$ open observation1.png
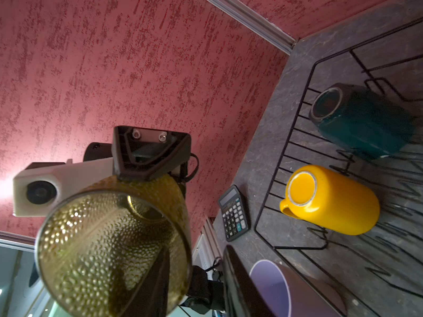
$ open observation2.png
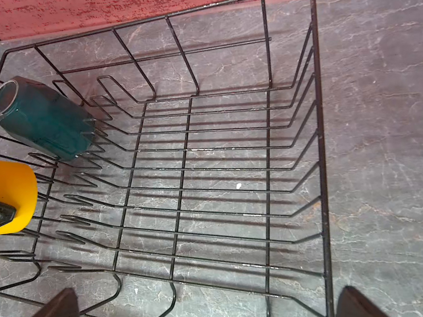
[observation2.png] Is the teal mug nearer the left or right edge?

left

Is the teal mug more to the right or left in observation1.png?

right

